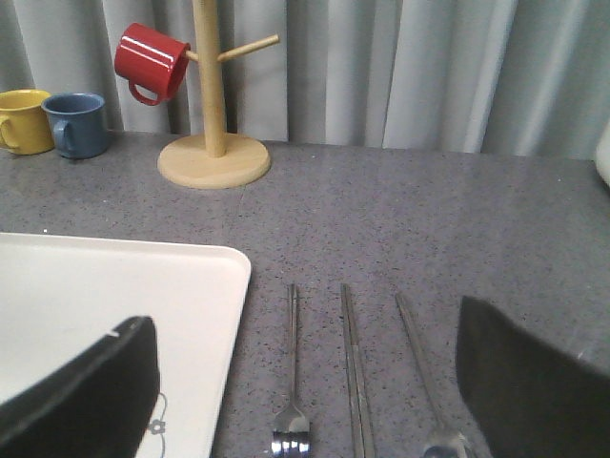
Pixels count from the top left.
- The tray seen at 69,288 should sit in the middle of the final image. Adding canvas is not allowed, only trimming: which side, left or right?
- Right
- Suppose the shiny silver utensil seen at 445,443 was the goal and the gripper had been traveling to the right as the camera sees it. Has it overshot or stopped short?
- Stopped short
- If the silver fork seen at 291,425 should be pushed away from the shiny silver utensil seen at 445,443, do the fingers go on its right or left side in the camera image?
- Right
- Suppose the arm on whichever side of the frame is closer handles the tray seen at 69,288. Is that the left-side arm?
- Yes
